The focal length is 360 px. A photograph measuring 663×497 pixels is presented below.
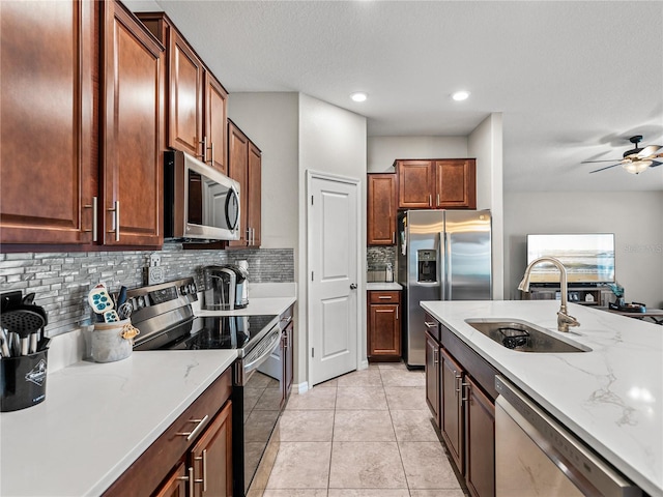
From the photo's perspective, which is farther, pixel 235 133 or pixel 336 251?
pixel 336 251

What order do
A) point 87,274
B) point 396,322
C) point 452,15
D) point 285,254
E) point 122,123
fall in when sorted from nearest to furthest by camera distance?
point 122,123 → point 87,274 → point 452,15 → point 285,254 → point 396,322

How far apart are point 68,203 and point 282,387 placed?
188 centimetres

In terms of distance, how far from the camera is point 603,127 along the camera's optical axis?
430cm

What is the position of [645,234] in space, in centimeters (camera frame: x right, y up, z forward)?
(623, 28, 713)

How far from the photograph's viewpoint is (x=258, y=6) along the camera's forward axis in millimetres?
2209

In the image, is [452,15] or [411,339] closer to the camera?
[452,15]

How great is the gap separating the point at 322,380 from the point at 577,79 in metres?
3.55

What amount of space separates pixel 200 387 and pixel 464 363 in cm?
128

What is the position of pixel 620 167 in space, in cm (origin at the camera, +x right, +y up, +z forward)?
(470, 133, 587)

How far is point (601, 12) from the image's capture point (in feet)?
7.30

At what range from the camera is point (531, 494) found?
110 centimetres

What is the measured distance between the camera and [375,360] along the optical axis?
4238 millimetres

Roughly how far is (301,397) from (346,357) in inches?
28.7

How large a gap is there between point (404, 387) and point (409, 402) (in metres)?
0.32

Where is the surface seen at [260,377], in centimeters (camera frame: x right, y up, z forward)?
(-36, -66, 184)

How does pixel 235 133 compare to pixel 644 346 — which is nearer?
pixel 644 346

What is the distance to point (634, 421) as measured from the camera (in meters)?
0.88

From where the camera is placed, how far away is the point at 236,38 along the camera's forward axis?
8.42ft

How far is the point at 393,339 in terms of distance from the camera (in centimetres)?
417

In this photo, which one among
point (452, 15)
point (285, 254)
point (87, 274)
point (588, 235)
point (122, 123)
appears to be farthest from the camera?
point (588, 235)

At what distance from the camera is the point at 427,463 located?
88.0 inches

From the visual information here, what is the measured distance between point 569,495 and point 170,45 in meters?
2.14
